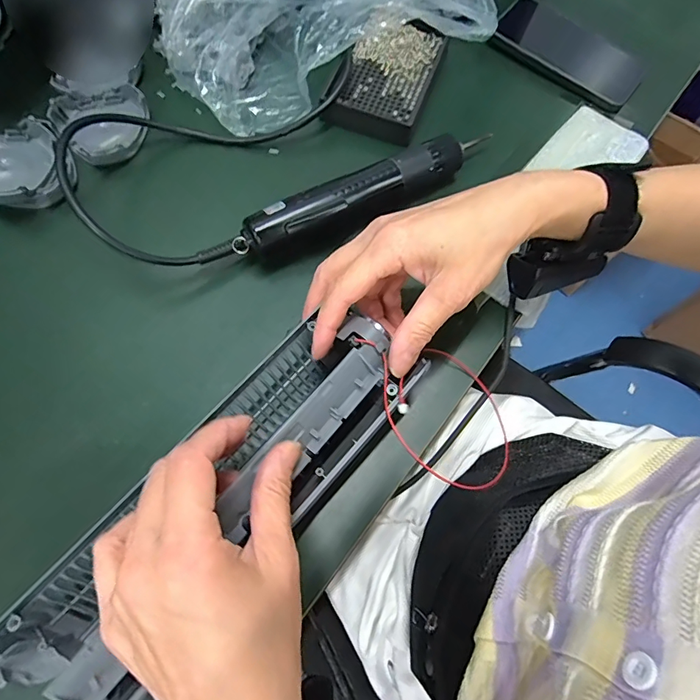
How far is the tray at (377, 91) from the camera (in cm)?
43.0
